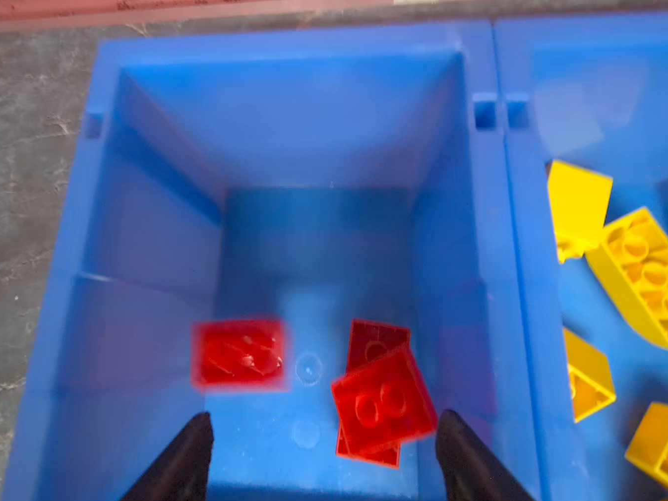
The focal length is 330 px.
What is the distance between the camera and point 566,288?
0.670 ft

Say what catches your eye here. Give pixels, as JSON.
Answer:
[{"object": "blurred red square brick", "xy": [240, 354]}]

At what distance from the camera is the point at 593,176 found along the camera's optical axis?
185mm

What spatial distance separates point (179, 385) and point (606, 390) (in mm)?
212

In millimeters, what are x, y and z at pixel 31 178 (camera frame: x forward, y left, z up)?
(247, 231, 51)

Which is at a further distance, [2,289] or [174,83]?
[2,289]

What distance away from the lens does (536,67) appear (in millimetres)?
125

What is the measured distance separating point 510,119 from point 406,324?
0.122m

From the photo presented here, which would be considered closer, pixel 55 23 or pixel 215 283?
pixel 215 283

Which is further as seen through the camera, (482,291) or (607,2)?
(607,2)

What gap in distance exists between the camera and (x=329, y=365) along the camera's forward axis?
0.664ft

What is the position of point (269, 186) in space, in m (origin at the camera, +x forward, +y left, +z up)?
(0.225, 0.044, 0.041)

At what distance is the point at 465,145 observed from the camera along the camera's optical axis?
0.115 metres

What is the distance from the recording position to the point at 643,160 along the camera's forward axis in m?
0.181

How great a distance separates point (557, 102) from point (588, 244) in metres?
0.079

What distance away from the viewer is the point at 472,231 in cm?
10.8

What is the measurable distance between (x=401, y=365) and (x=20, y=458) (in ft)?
0.452

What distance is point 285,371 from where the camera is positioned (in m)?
0.203
